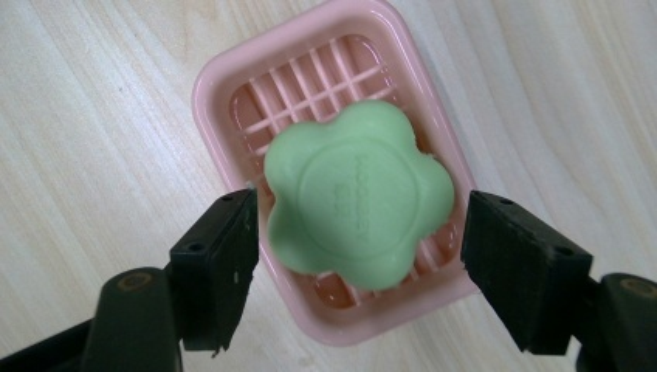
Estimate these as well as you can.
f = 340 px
[request] The spot at [51, 313] farther than the spot at [292, 78] by?
[reply] 3.0 cm
[request] What is the direct line distance between the spot at [499, 93] and the spot at [577, 154]?
[reply] 4.6 cm
[request] how far the spot at [591, 79] from the spot at [292, 78]
[reply] 13.4 cm
